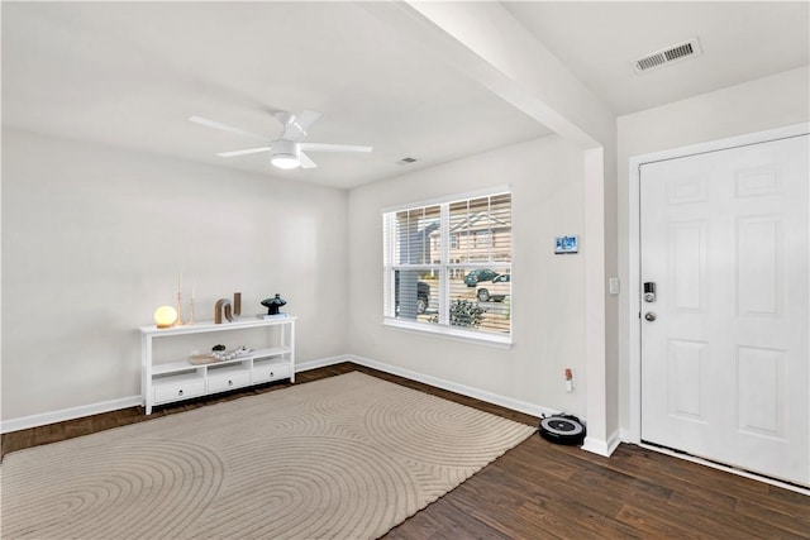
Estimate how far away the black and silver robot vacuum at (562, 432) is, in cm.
293.8
